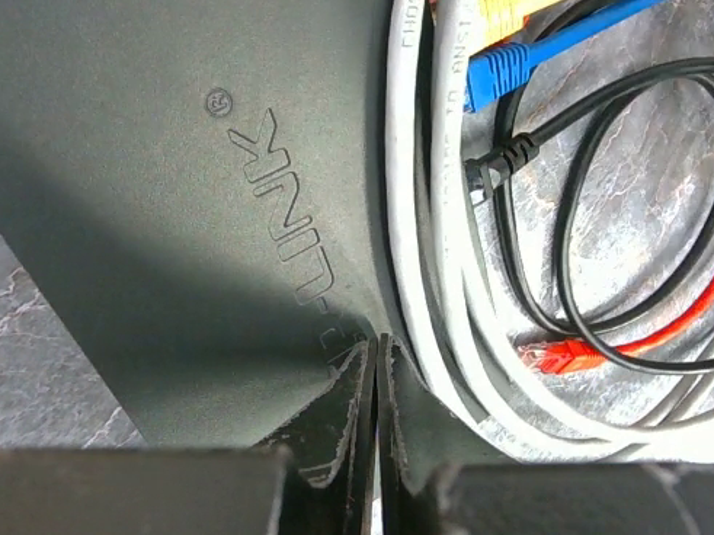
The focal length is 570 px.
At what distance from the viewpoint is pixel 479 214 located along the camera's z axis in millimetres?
188

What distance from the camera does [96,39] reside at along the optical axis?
0.110 m

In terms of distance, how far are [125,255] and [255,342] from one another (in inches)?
1.42

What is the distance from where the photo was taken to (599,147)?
0.686 feet

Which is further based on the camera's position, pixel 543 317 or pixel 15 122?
pixel 543 317

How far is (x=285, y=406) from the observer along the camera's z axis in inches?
5.80

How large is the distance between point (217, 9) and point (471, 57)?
0.222 feet

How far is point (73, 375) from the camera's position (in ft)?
0.463

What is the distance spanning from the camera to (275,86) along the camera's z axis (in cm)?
12.7

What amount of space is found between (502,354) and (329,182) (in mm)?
78

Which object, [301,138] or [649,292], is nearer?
[301,138]

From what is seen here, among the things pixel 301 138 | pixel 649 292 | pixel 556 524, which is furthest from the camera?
pixel 649 292

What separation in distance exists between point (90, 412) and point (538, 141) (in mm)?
151

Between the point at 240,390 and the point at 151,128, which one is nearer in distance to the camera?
the point at 151,128

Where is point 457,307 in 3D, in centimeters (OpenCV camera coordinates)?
(2.8, 1.1, 15.6)

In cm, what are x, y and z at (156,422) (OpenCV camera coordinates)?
(-4.8, 3.7, 13.7)

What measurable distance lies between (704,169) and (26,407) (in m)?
0.270

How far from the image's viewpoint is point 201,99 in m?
0.121

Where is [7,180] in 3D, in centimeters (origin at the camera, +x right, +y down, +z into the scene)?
(-6.6, -1.6, 11.1)

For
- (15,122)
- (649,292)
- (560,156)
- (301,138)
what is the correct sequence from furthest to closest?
(649,292)
(560,156)
(301,138)
(15,122)

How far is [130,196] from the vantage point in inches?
4.69

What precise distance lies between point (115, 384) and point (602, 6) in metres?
0.170

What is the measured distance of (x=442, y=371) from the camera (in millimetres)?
166
